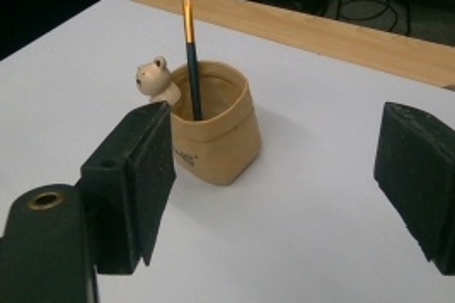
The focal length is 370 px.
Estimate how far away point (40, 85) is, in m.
0.47
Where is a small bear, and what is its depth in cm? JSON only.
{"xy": [155, 85], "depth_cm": 27.3}
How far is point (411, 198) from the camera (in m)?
0.09
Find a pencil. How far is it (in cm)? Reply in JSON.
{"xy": [193, 65], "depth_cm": 30.0}
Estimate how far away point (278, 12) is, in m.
0.54
